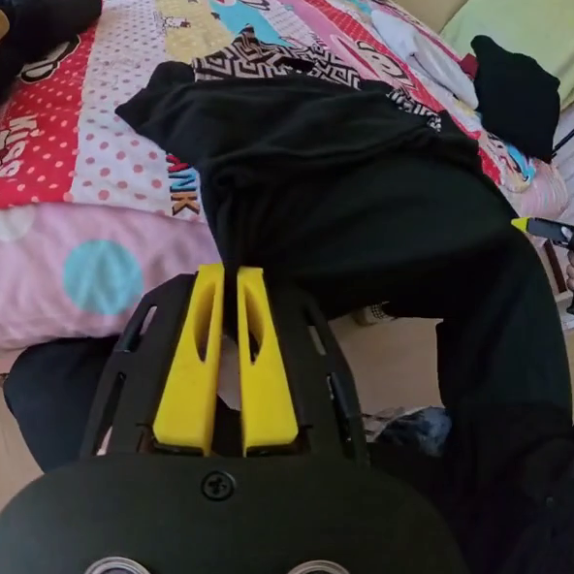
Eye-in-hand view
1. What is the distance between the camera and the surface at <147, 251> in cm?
20.1 cm.
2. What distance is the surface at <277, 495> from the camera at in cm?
4.7 cm.
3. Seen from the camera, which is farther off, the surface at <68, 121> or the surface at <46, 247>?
The surface at <68, 121>.
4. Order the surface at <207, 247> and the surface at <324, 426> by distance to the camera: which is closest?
The surface at <324, 426>.
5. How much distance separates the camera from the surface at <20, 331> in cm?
16.5 cm.
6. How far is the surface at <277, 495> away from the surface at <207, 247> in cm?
20.1 cm.
